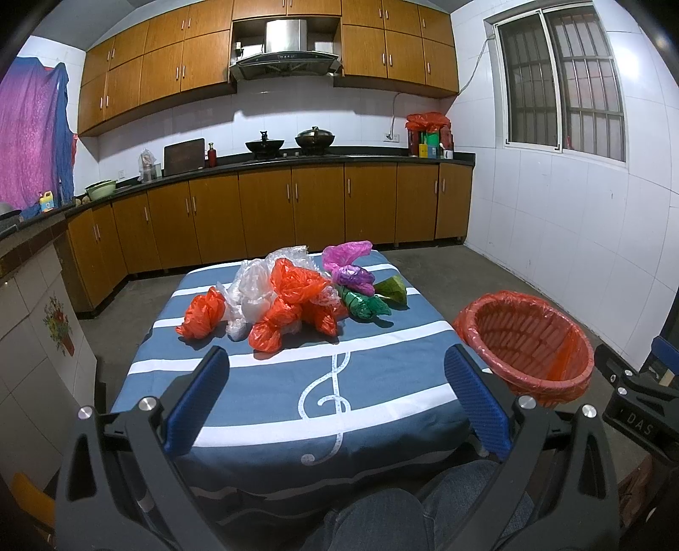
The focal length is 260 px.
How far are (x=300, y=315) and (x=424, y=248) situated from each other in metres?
2.00

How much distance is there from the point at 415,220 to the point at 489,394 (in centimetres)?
212.7

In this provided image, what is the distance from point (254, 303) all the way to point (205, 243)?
5.513 feet

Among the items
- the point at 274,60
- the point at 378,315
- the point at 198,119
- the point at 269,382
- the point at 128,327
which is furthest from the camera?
the point at 198,119

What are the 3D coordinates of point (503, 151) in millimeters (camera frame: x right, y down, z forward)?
(1272, -964, 1540)

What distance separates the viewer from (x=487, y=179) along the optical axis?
5.906 ft

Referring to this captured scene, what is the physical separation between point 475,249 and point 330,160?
1.47 metres

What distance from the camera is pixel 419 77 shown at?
5.567ft

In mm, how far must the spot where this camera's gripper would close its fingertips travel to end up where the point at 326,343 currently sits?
274

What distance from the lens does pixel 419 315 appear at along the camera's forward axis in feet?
1.48

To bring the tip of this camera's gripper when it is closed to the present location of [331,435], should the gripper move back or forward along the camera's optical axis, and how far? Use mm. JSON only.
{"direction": "forward", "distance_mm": 120}

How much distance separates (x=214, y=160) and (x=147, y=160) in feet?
2.14

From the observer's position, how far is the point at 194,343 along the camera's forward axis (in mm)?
384

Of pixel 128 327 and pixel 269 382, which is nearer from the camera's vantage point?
pixel 269 382

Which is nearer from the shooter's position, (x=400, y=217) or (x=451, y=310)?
(x=451, y=310)

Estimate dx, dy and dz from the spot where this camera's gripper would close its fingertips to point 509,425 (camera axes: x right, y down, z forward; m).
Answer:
(0.055, 0.013, -0.070)

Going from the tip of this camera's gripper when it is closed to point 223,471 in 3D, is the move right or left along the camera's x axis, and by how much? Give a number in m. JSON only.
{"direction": "left", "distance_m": 0.132}

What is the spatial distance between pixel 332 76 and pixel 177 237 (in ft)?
6.35

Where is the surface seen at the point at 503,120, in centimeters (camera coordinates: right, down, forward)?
(133.4, -126.6, 149.7)

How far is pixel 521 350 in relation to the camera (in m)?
0.49

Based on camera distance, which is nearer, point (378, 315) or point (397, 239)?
point (378, 315)

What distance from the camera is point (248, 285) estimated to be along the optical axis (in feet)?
1.23

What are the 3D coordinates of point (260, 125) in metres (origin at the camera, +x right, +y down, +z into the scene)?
(-0.689, -1.352, 1.964)

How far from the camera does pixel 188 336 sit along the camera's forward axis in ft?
1.24

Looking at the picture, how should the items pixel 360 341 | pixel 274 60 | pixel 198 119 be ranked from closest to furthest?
pixel 360 341
pixel 274 60
pixel 198 119

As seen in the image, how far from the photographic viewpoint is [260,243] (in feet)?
6.16

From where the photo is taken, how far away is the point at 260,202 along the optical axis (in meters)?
1.75
